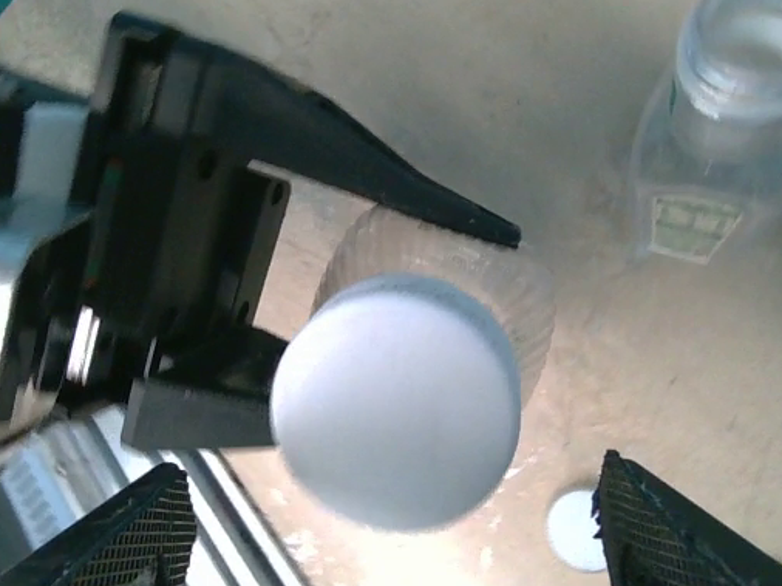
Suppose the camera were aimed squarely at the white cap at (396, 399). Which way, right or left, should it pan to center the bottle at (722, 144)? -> Right.
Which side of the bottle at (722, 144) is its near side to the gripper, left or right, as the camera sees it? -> Left.
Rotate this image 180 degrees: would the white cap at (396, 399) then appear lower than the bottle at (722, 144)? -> No.
